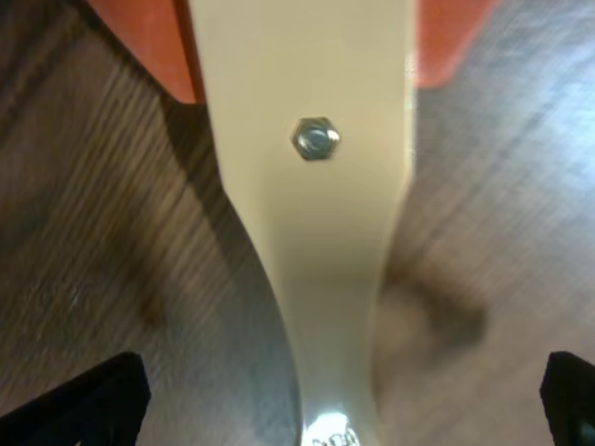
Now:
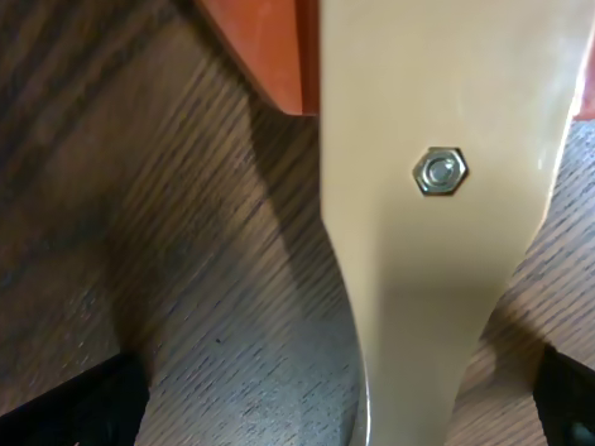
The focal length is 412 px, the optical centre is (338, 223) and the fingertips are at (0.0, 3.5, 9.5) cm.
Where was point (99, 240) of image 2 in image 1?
[43, 235]
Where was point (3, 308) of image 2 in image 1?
out of view
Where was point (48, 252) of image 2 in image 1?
out of view
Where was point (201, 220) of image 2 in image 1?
[133, 209]
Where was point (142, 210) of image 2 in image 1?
[79, 204]
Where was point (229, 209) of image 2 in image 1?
[157, 196]
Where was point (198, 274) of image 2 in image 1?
[138, 258]
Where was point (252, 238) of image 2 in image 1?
[181, 220]
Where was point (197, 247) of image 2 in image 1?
[133, 233]
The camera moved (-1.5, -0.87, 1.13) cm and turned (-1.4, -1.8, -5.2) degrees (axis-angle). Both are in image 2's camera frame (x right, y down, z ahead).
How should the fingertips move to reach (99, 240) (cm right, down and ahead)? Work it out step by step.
Match in image 1: (43, 235)
Lens distortion: small
Corrected for the turn = (43, 235) rotated by (1.4, 1.8, 5.2) degrees = (63, 199)
Parallax in y = 199 - 240 = -41 px
Pixels from centre = 199 - 223 = -24 px
Depth = (focal length * move down - pixels from centre * move ahead) / parallax = (412 * (-0.87) - (-24) * 1.13) / (-41) = (-358.44 - (-27.12)) / (-41) = -331.32 / (-41) = 8.1 cm
Right of the camera = (x - centre x) * depth / focal length = (99 - 338) * 8.1 / 412 = -4.7 cm
Down from the camera = (y - centre y) * depth / focal length = (240 - 223) * 8.1 / 412 = 0.3 cm
Offset = (right, down, depth) - fingertips = (-4.7, 0.3, 8.1) - (0.0, 3.5, 9.5) = (-4.7, -3.2, -1.4) cm
Between the fingers? no
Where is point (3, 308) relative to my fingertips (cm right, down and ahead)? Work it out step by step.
Match in image 1: out of view, so can't triangulate
Estimated depth ~ 9.0 cm
Right of the camera = (x - centre x) * depth / focal length = (3 - 338) * 9.0 / 412 = -7.3 cm
Down from the camera = (y - centre y) * depth / focal length = (308 - 223) * 9.0 / 412 = 1.9 cm
Offset = (right, down, depth) - fingertips = (-7.3, 1.9, 9.0) - (0.0, 3.5, 9.5) = (-7.3, -1.6, -0.5) cm
Between the fingers? no
